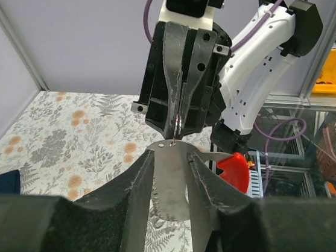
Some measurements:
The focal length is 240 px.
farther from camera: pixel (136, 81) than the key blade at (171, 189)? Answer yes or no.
Yes
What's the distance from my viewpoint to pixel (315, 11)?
15 inches
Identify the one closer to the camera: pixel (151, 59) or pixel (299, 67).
Pixel (151, 59)
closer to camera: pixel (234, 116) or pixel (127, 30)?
Pixel (234, 116)
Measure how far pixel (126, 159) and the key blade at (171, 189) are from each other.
22 inches
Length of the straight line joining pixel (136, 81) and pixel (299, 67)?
22 inches
